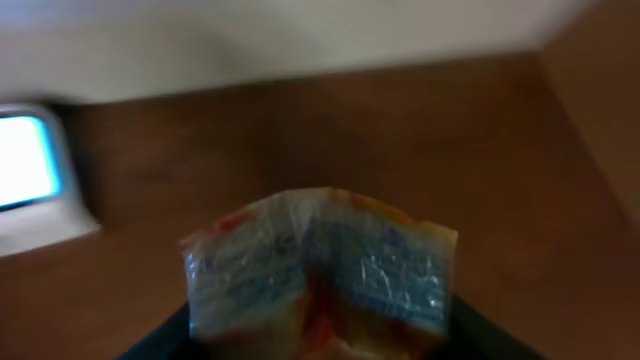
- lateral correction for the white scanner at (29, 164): Left
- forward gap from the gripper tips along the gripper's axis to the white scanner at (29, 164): 19.5 cm
